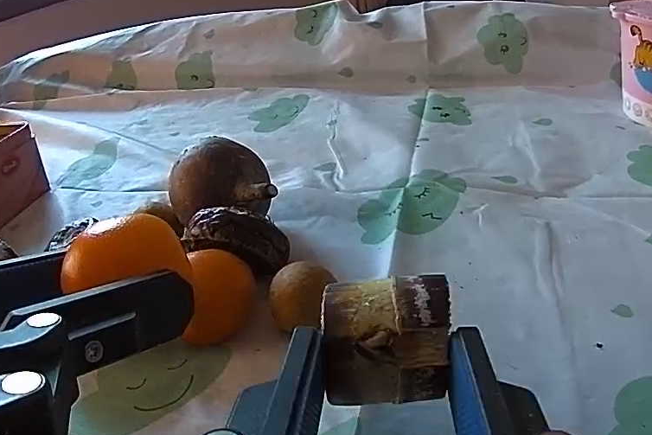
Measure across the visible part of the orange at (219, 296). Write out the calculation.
Physical size ≈ 3.4 cm
Endpoints: (216, 344), (223, 249)
Size in the image = √((223 − 216)² + (344 − 249)²) = 95 px
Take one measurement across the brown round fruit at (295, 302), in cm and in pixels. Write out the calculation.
Physical size ≈ 2.5 cm
Endpoints: (287, 330), (309, 262)
Size in the image = √((309 − 287)² + (330 − 262)²) = 71 px
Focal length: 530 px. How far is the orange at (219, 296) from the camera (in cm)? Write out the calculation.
Distance from the camera = focal length × physical size / size in the image = 530 × 3.4 / 95 = 19.0 cm
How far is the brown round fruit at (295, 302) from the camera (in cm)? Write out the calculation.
Distance from the camera = focal length × physical size / size in the image = 530 × 2.5 / 71 = 18.7 cm
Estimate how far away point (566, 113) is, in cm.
36.3
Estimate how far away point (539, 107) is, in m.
0.375
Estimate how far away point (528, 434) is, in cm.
8.1
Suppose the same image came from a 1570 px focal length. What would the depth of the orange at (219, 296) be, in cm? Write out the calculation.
Distance from the camera = focal length × physical size / size in the image = 1570 × 3.4 / 95 = 56.2 cm
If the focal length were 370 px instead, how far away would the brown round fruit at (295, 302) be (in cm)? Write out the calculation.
Distance from the camera = focal length × physical size / size in the image = 370 × 2.5 / 71 = 13.0 cm
